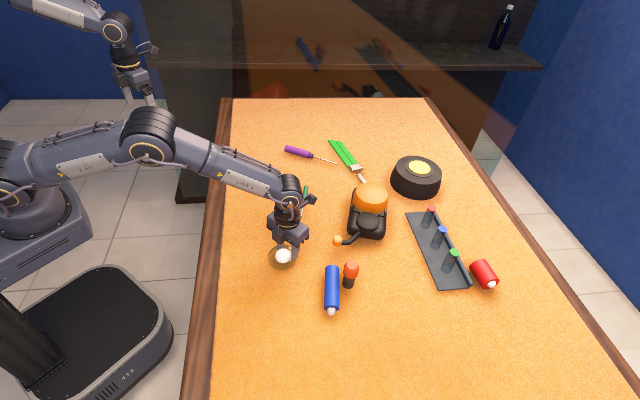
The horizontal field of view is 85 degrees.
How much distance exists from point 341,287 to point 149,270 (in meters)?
1.28

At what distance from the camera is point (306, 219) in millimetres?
1130

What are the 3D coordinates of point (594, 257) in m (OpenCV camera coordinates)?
(1.619, 0.339, 2.070)

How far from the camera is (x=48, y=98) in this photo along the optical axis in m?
2.95

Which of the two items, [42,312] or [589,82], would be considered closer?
[42,312]

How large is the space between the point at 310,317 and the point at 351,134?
86.6cm

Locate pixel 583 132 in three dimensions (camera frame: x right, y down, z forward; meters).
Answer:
(1.579, -0.404, 2.103)

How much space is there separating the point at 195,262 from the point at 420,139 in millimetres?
1299

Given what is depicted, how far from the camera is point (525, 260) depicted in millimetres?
1068

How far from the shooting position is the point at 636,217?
182.3cm

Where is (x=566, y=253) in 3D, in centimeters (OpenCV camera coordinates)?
(147.3, 32.0, 209.7)

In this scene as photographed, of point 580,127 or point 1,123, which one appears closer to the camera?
point 580,127

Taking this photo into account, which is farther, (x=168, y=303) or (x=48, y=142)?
(x=168, y=303)

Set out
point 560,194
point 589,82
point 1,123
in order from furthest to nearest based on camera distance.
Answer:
point 1,123, point 560,194, point 589,82

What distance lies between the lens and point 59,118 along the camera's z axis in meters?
2.76

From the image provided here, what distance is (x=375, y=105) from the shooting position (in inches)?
67.38

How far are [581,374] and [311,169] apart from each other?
0.97m

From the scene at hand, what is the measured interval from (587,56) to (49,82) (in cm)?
385.5

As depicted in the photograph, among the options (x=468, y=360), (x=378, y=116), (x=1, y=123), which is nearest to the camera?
(x=468, y=360)

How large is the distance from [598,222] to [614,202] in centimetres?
15.4

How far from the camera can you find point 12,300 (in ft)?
5.41

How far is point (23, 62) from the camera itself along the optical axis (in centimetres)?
273.0

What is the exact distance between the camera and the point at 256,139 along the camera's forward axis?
1435 millimetres
